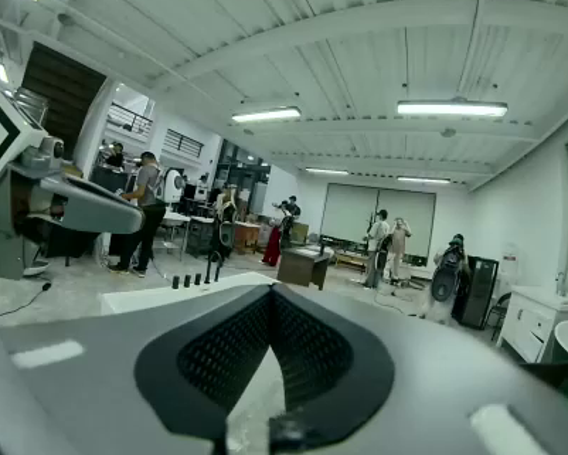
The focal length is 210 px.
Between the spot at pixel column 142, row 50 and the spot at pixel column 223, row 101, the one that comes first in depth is the spot at pixel column 142, row 50.
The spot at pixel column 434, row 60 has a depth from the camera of 1.34 metres.
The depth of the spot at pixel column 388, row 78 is 1.79 metres.
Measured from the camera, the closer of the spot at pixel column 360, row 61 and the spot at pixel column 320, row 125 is the spot at pixel column 360, row 61.
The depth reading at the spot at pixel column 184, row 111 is 3.19 metres.
